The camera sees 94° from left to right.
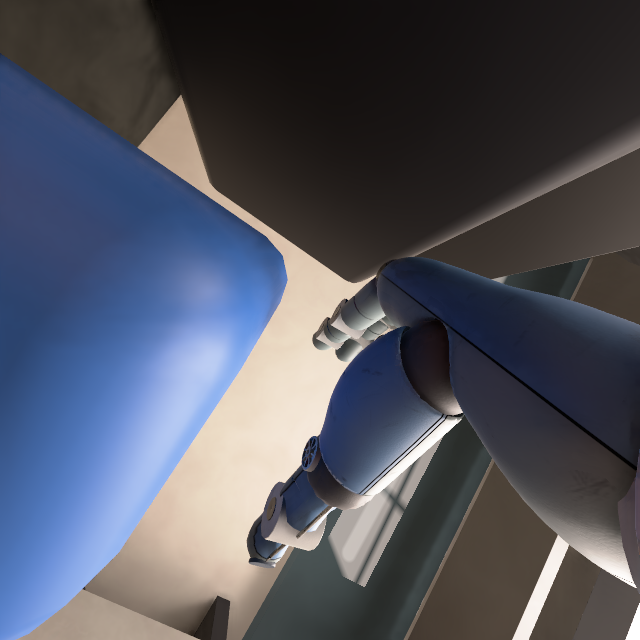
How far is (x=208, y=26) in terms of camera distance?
231 mm

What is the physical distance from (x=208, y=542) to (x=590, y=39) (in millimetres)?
2085

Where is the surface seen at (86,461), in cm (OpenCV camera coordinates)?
(-4.3, 2.6, 5.4)

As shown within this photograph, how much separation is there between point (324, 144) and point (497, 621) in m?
2.03

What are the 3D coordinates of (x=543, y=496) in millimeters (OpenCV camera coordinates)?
(55, 43, 72)

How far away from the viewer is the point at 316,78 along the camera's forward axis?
0.716ft

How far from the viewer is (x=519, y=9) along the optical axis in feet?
0.43

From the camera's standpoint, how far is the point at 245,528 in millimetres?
1624

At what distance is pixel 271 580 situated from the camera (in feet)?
5.39

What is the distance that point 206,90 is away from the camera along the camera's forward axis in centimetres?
30.3

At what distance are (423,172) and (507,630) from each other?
1956 mm

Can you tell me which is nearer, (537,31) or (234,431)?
(537,31)

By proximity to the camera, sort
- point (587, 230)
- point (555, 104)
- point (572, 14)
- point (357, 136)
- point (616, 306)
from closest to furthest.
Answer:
point (572, 14)
point (555, 104)
point (357, 136)
point (587, 230)
point (616, 306)

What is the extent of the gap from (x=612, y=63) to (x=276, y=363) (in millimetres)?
1649

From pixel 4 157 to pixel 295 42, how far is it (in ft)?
0.75

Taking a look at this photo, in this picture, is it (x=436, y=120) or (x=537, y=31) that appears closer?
(x=537, y=31)

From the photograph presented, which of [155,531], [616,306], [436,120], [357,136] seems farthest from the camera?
[616,306]

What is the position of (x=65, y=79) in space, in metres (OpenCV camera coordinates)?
(-0.205, -0.194, 0.238)

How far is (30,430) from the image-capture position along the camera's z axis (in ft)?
0.16

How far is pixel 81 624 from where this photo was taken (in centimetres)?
100.1

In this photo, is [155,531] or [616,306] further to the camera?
[616,306]

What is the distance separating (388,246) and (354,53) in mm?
216

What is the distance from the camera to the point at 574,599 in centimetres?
182.3
